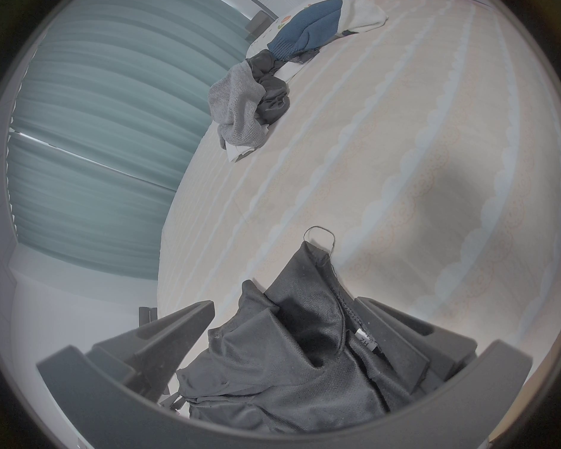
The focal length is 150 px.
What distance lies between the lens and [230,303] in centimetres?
21.9

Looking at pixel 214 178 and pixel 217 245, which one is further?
pixel 214 178

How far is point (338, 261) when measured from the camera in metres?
0.128

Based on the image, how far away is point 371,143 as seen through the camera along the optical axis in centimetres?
12.8

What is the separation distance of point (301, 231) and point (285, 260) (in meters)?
0.036

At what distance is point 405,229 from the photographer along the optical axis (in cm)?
9.6

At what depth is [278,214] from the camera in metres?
0.193

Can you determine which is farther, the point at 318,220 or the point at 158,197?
the point at 158,197

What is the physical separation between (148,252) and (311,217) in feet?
7.501

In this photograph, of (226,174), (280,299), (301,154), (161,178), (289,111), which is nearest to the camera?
(280,299)

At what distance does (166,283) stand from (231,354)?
66.4 centimetres

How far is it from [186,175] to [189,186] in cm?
35.1

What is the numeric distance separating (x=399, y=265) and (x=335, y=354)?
3.30 inches

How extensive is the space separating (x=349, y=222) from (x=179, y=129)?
4.963 ft

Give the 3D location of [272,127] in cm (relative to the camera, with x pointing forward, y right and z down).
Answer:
(26.3, -1.5, -18.3)

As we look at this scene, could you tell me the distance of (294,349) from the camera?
10.3cm

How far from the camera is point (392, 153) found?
11.2 cm

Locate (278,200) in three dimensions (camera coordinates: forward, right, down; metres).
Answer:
(0.199, -0.003, -0.030)

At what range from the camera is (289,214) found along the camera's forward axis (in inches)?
7.13

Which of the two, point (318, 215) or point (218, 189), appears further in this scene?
point (218, 189)

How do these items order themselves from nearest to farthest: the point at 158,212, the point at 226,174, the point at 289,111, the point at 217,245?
the point at 289,111 → the point at 217,245 → the point at 226,174 → the point at 158,212

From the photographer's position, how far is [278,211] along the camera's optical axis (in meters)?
0.194

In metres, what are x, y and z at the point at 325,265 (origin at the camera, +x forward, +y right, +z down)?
(0.132, 0.040, 0.037)
